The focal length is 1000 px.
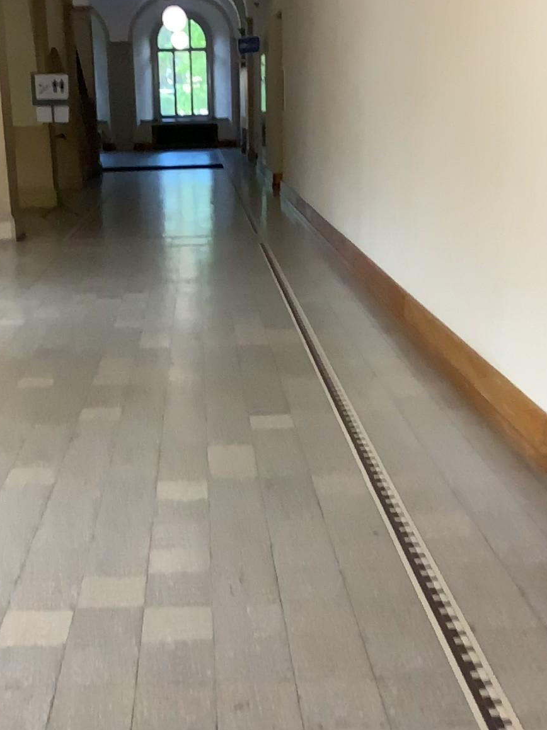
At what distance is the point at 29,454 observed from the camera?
13.5ft

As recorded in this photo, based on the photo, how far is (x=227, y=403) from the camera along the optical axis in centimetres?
475

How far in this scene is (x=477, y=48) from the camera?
14.5 feet

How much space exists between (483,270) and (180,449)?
158 cm

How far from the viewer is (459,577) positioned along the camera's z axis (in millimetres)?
3071

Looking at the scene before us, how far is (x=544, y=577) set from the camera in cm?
307

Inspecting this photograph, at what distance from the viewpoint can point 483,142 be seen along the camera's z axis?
442 centimetres

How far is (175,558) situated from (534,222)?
1962 mm

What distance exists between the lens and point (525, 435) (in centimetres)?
415

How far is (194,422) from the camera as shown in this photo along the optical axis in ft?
14.7

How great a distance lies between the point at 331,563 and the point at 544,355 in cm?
136

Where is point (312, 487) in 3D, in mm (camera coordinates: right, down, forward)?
(146, 460, 3768)

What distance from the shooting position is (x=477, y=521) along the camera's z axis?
3.48 m

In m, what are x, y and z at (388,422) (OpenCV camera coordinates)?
(0.51, 0.25, 4.50)

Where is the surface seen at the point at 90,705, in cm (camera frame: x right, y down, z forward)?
(-44, 83, 241)
